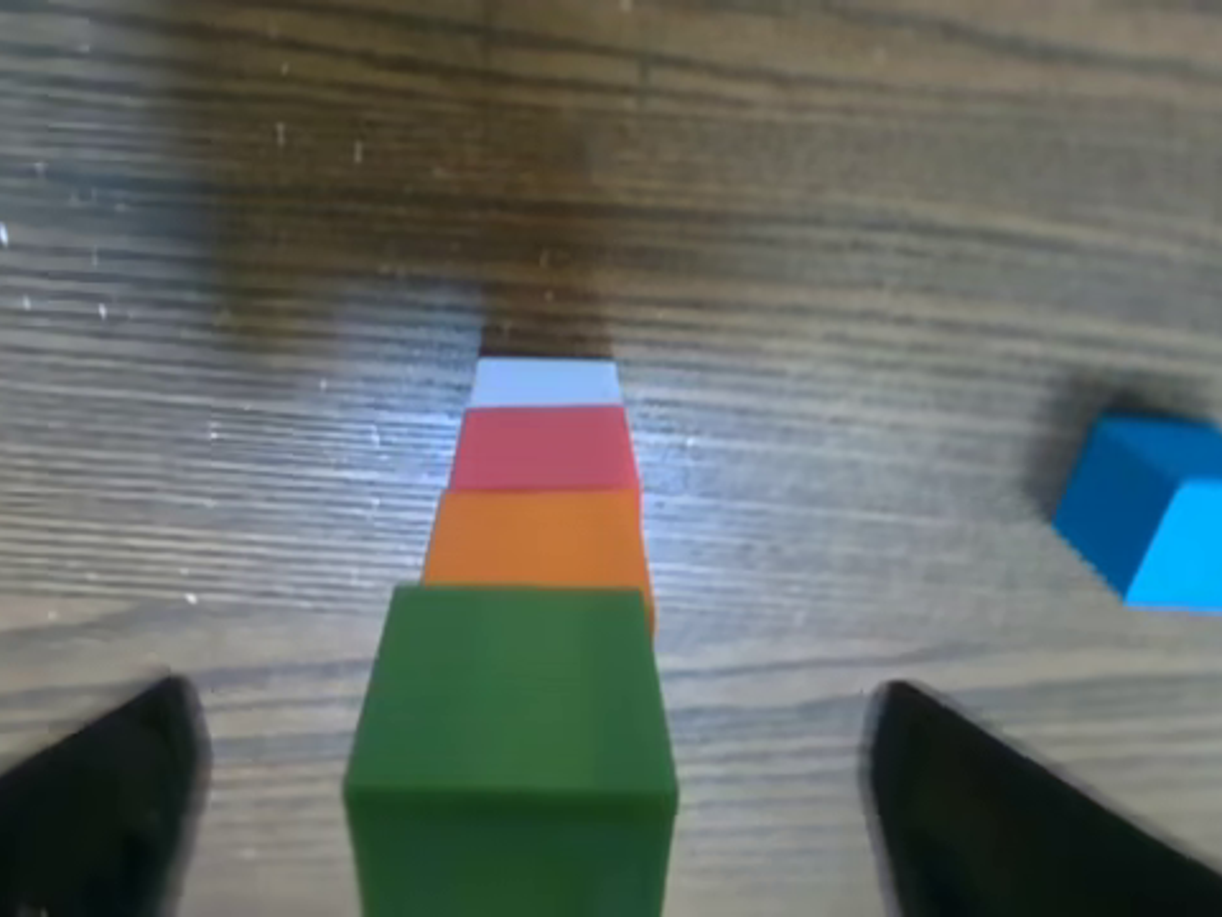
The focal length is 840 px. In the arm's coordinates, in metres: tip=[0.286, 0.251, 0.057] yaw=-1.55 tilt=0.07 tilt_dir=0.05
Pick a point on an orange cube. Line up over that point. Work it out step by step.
Orange cube: pixel (518, 538)
Going straight down, the gripper lands at: (542, 463)
Offset right in the picture: about -0.004 m
Offset up in the picture: about 0.020 m, after correcting for the viewing angle (in raw pixels, the point is below the landing spot)
Picture right, in the arm's axes = (cos(yaw), sin(yaw)) = (cos(-1.55), sin(-1.55)) = (0.021, -1.000)
Picture up, in the arm's axes = (-sin(yaw), cos(yaw)) = (1.000, 0.021)
Move = offset right * picture right + offset up * picture up = -0.004 * (0.021, -1.000) + 0.020 * (1.000, 0.021) = (0.020, 0.004) m
New position = tip + move = (0.286, 0.251) + (0.020, 0.004) = (0.306, 0.255) m
Length of the move = sqrt(0.020^2 + 0.004^2) = 0.02040 m
Lined up to begin with (within 0.02 m)? 0.02040 >= 0.02, so no
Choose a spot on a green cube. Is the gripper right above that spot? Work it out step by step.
Green cube: pixel (512, 785)
Going straight down, the gripper lands at: (542, 463)
Offset right in the picture: about -0.003 m
Offset up in the picture: about 0.021 m, after correcting for the viewing angle (in raw pixels, the point is below the landing spot)
Picture right, in the arm's axes = (cos(yaw), sin(yaw)) = (cos(-1.55), sin(-1.55)) = (0.021, -1.000)
Picture up, in the arm's axes = (-sin(yaw), cos(yaw)) = (1.000, 0.021)
Move = offset right * picture right + offset up * picture up = -0.003 * (0.021, -1.000) + 0.021 * (1.000, 0.021) = (0.021, 0.003) m
New position = tip + move = (0.286, 0.251) + (0.021, 0.003) = (0.307, 0.254) m
Length of the move = sqrt(0.021^2 + 0.003^2) = 0.021 m
Lined up (within 0.02 m)? 0.021 >= 0.02, so no
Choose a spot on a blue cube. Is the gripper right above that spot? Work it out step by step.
Blue cube: pixel (1185, 513)
Going straight down, the gripper lands at: (542, 463)
Offset right in the picture: about 0.110 m
Offset up in the picture: about 0.005 m, after correcting for the viewing angle (in raw pixels, the point is below the landing spot)
Picture right, in the arm's axes = (cos(yaw), sin(yaw)) = (cos(-1.55), sin(-1.55)) = (0.021, -1.000)
Picture up, in the arm's axes = (-sin(yaw), cos(yaw)) = (1.000, 0.021)
Move = offset right * picture right + offset up * picture up = 0.110 * (0.021, -1.000) + 0.005 * (1.000, 0.021) = (0.007, -0.110) m
New position = tip + move = (0.286, 0.251) + (0.007, -0.110) = (0.293, 0.141) m
Length of the move = sqrt(0.007^2 + (-0.110)^2) = 0.110 m
Lined up (within 0.02 m)? 0.110 >= 0.02, so no
